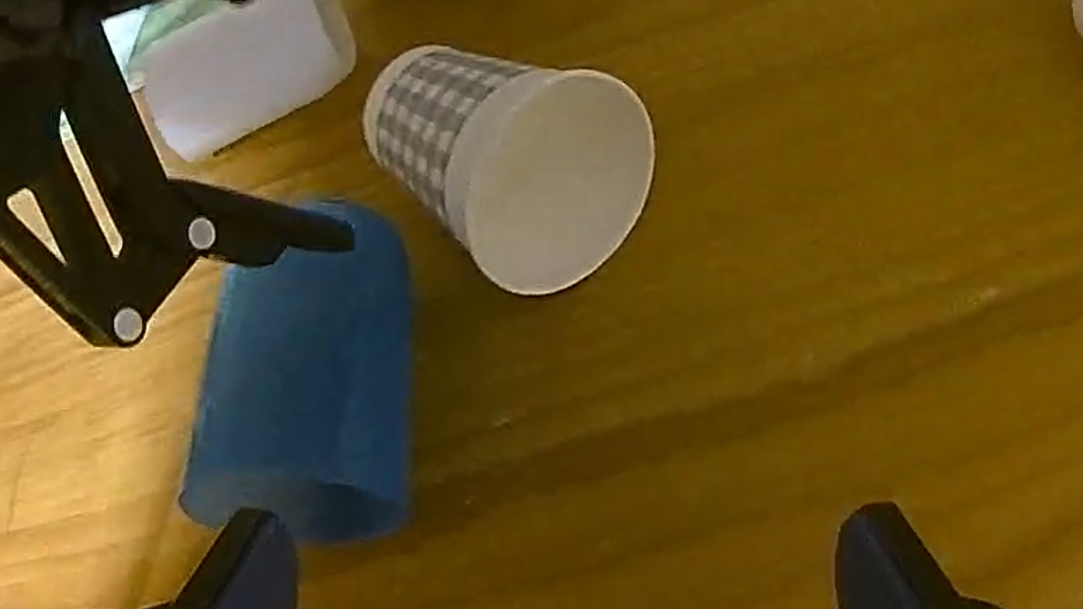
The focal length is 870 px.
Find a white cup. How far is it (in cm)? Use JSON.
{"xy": [529, 166], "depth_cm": 25.6}
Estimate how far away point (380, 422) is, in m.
0.24
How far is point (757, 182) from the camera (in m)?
0.28
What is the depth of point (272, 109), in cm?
37.5
